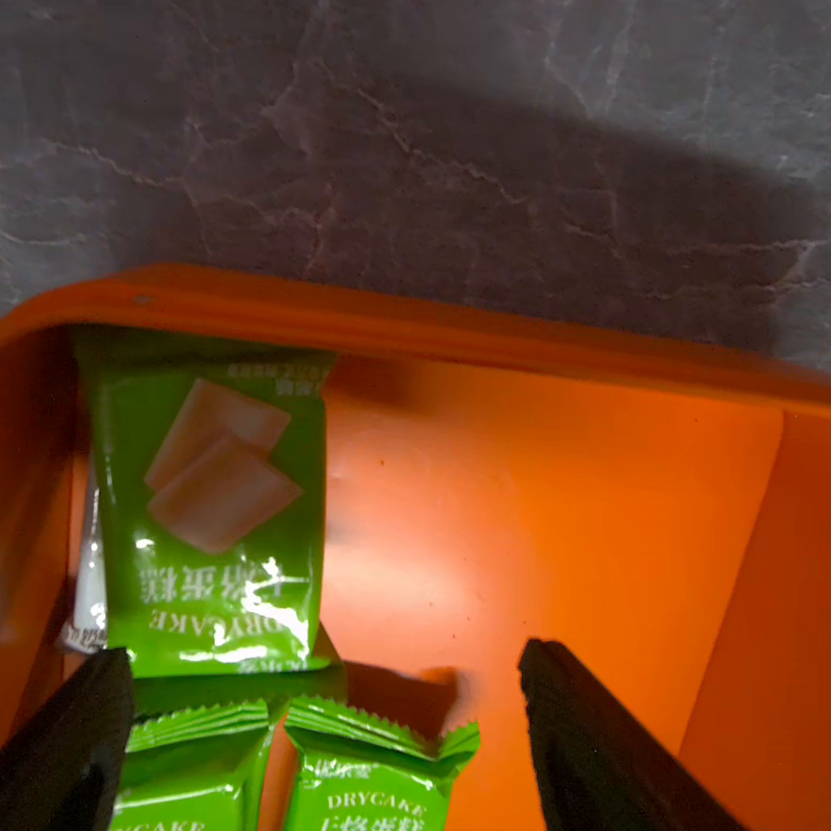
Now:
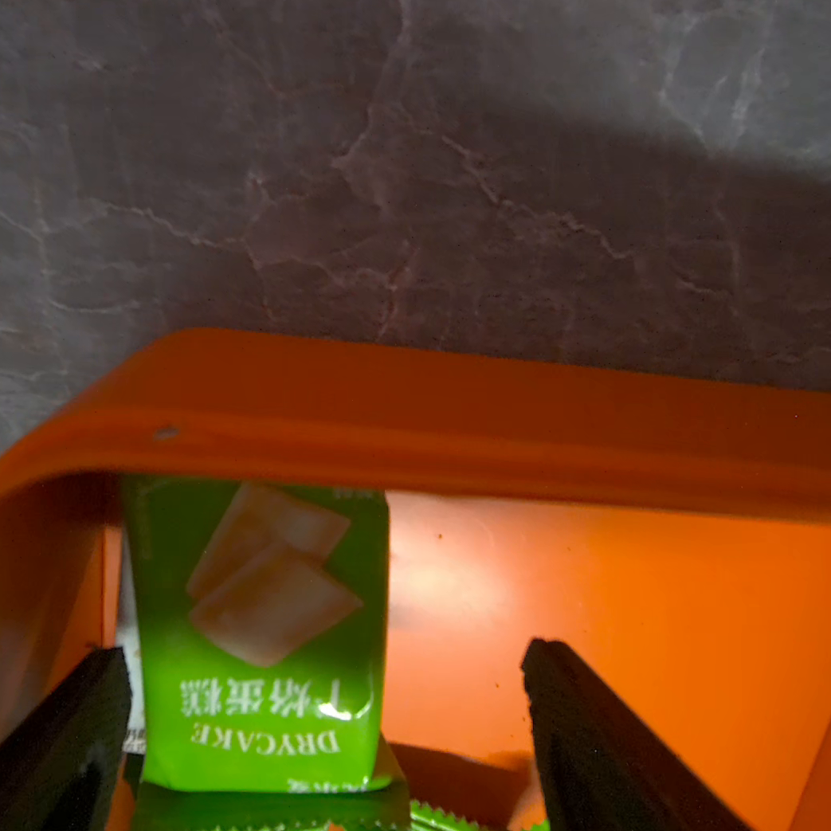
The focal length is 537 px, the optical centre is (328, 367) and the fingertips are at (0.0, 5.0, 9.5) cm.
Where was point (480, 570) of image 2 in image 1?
[415, 494]
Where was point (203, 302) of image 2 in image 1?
[146, 236]
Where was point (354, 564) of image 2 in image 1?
[295, 456]
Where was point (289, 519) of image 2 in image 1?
[238, 414]
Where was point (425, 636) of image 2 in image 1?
[364, 555]
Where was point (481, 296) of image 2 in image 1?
[396, 235]
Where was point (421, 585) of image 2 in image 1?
[362, 506]
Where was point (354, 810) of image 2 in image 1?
[296, 688]
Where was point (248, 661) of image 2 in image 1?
[201, 549]
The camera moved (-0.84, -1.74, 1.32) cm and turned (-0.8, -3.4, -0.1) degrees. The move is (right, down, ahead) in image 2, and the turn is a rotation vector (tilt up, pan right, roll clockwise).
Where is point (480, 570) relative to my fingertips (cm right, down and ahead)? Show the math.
Match in image 1: (415, 494)
Lens distortion: small
With the camera's turn undone = (415, 494) rotated by (0.8, 3.4, 0.1) degrees = (448, 488)
Shift in y = 488 - 570 = -82 px
Pixels from centre = 488 - 367 = 121 px
Depth = (focal length * move down - pixels from centre * move ahead) / shift = (537 * (-1.74) - 121 * 1.32) / (-82) = (-934.38 - 159.72) / (-82) = -1094.1 / (-82) = 13.3 cm
Right of the camera ≈ 3.8 cm
Down from the camera ≈ 4.7 cm
From the fingertips = (right, down, depth) - fingertips = (3.8, 4.7, 13.3) - (0.0, 5.0, 9.5) = (3.8, -0.3, 3.8) cm
Between the fingers? no
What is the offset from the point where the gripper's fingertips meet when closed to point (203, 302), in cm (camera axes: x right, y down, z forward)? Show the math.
Match in image 1: (146, 236)
Lens distortion: small
With the camera's turn undone = (146, 236) rotated by (0.8, 3.4, 0.1) degrees = (181, 230)
Shift in y = 230 - 302 = -72 px
Pixels from centre = 230 - 367 = -137 px
Depth = (focal length * move down - pixels from centre * move ahead) / shift = (537 * (-1.74) - (-137) * 1.32) / (-72) = (-934.38 - (-180.84)) / (-72) = -753.54 / (-72) = 10.5 cm
Right of the camera = (x - centre x) * depth / focal length = (203 - 328) * 10.5 / 537 = -2.4 cm
Down from the camera = (y - centre y) * depth / focal length = (302 - 367) * 10.5 / 537 = -1.3 cm
From the fingertips = (right, down, depth) - fingertips = (-2.4, -1.3, 10.5) - (0.0, 5.0, 9.5) = (-2.4, -6.3, 1.0) cm
Between the fingers? no
